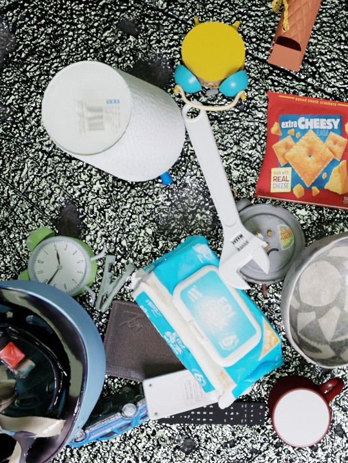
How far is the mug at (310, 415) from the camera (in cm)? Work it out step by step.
Edges: (269, 392), (340, 392)
Real size parallel to the image plane ≈ 9.0 cm
Size in the image = 340 - 269 = 71 px
Focal length ≈ 590 px
Distance = focal length × real size / size in the image = 590 × 9.0 / 71 = 74.8 cm
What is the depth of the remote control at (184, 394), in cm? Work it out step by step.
Edges: (146, 408), (215, 391)
Real size parallel to the image plane ≈ 9.1 cm
Size in the image = √((215 - 146)² + (408 - 391)²) = 71 px
Distance = focal length × real size / size in the image = 590 × 9.1 / 71 = 75.6 cm
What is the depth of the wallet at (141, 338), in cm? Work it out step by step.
Edges: (106, 368), (185, 368)
Real size parallel to the image plane ≈ 10.4 cm
Size in the image = 185 - 106 = 79 px
Distance = focal length × real size / size in the image = 590 × 10.4 / 79 = 77.7 cm
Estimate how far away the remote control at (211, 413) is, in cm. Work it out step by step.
Edges: (159, 419), (264, 422)
Real size parallel to the image plane ≈ 14.0 cm
Size in the image = √((264 - 159)² + (422 - 419)²) = 105 px
Distance = focal length × real size / size in the image = 590 × 14.0 / 105 = 78.7 cm
